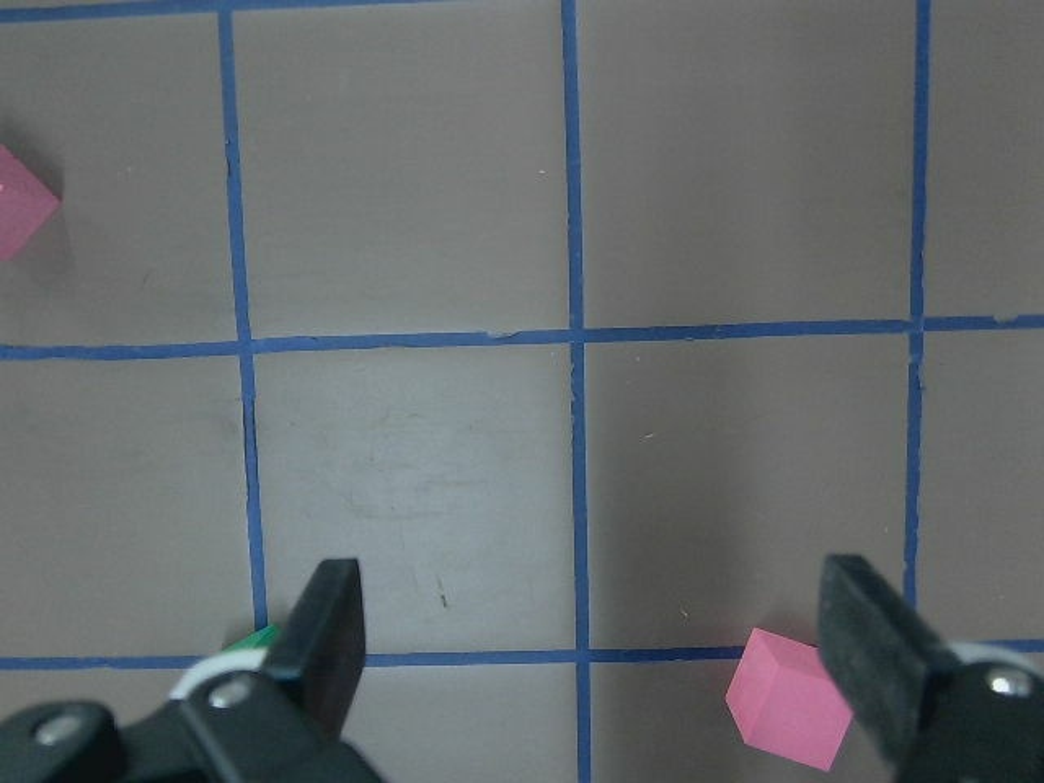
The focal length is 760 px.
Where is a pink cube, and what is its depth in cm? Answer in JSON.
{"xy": [791, 713], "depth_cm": 50.2}
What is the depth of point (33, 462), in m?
0.555
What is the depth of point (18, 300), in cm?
54.4
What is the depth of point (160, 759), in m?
0.096
